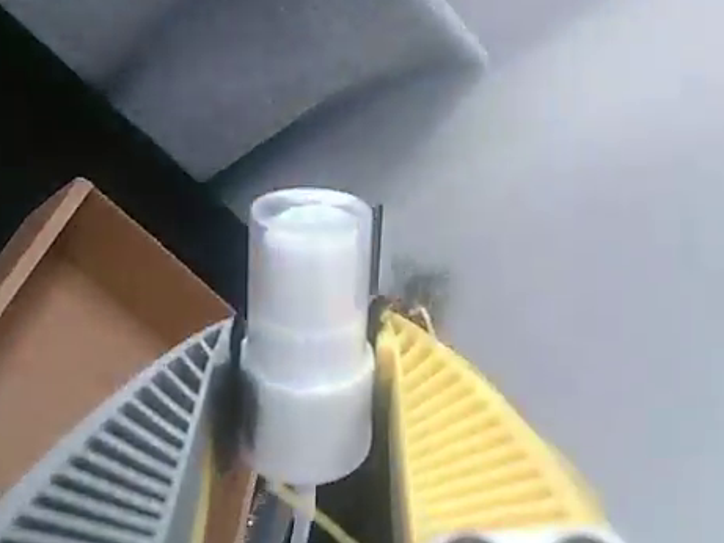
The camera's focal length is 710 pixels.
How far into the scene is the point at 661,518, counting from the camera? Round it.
Roughly 0.61 m
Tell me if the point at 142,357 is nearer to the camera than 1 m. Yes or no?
Yes
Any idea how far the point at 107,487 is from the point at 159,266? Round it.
Roughly 0.35 m
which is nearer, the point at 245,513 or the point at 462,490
The point at 462,490
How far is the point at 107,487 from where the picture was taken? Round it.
Roughly 0.09 m
